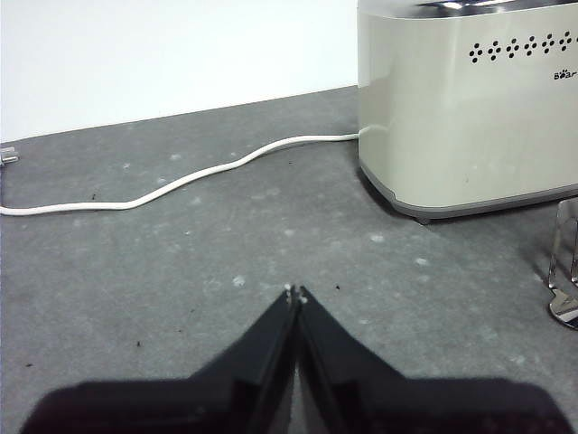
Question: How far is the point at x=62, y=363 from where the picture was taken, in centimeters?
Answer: The depth is 27.4 cm.

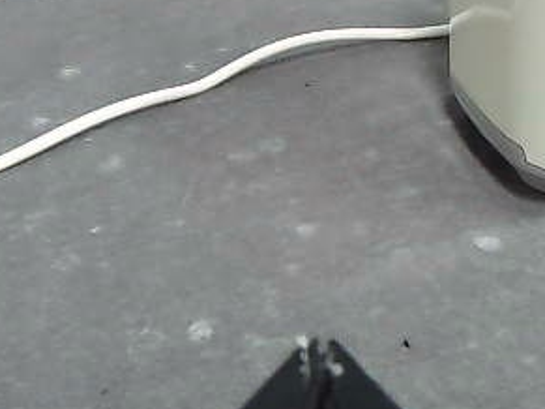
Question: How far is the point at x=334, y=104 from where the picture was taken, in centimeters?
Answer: The depth is 47.7 cm.

